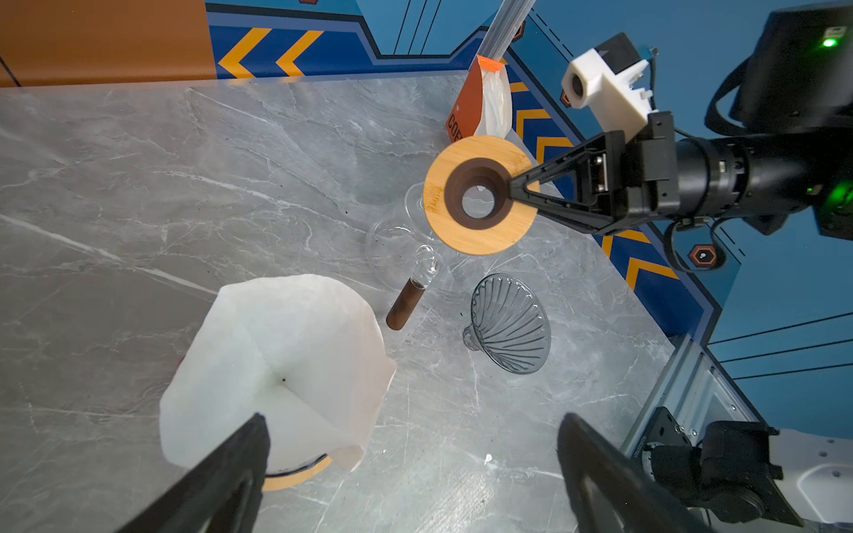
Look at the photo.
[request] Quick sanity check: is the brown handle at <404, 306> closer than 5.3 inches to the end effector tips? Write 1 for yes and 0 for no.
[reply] 0
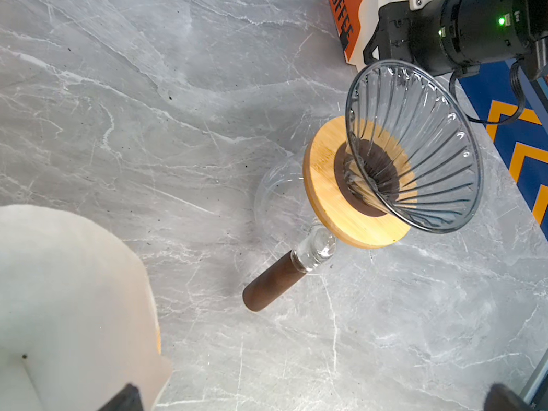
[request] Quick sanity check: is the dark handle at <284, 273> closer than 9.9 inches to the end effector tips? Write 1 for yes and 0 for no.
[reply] 1
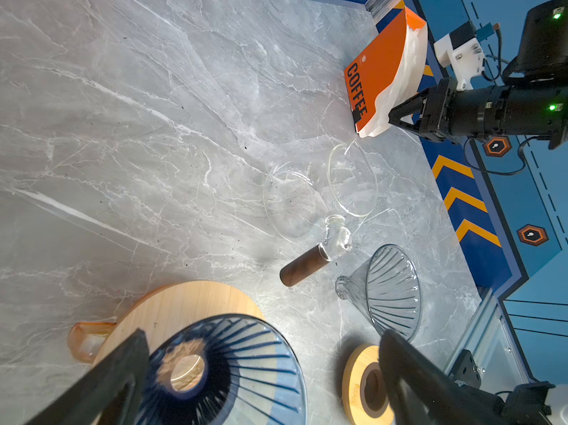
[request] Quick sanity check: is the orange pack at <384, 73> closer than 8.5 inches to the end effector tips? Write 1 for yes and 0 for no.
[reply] 0
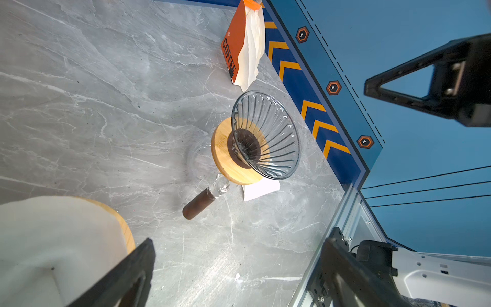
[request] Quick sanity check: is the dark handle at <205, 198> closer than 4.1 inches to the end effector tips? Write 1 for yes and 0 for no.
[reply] 0
